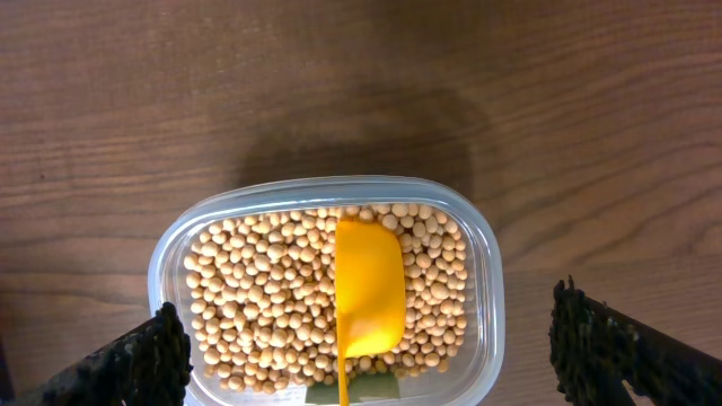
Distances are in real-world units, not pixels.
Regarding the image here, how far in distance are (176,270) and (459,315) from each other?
0.140 metres

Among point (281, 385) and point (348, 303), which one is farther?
point (281, 385)

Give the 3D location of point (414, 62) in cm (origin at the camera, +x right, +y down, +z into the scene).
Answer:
(3.4, -8.3, 22.0)

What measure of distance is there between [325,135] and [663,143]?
0.209 m

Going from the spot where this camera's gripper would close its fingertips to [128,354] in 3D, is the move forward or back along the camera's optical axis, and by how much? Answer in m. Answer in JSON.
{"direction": "back", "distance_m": 0.023}

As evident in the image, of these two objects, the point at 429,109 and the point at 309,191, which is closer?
the point at 309,191

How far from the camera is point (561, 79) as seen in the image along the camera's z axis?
22.0 cm

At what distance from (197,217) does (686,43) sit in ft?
0.952

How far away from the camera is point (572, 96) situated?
0.221m

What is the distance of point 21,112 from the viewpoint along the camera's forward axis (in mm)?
228

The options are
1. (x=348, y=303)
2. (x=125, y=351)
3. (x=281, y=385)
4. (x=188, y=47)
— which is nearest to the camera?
(x=125, y=351)

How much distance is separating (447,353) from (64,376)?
16.4 centimetres

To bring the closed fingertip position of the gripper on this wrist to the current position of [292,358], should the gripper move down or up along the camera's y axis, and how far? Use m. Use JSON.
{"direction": "down", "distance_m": 0.045}

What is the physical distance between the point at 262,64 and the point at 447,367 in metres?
0.200

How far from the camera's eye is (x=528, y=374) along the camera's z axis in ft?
0.806

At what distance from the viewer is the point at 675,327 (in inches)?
9.41

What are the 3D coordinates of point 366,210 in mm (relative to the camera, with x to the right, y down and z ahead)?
(4, 4, 171)

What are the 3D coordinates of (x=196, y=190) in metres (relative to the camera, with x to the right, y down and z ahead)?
(-0.102, -0.007, 0.233)

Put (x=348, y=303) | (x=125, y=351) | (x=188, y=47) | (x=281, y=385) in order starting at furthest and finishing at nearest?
1. (x=188, y=47)
2. (x=281, y=385)
3. (x=348, y=303)
4. (x=125, y=351)

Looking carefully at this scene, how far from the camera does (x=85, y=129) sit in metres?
0.228

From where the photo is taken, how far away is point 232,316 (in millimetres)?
181

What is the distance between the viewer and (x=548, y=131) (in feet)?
0.734

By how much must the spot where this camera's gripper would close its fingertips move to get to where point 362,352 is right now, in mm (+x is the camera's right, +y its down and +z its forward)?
(3, 35, 73)

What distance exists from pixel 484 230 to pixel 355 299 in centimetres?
6.4

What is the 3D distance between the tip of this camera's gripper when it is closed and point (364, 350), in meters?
0.080

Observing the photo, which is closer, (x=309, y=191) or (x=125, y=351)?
(x=125, y=351)

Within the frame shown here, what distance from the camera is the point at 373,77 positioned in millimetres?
221
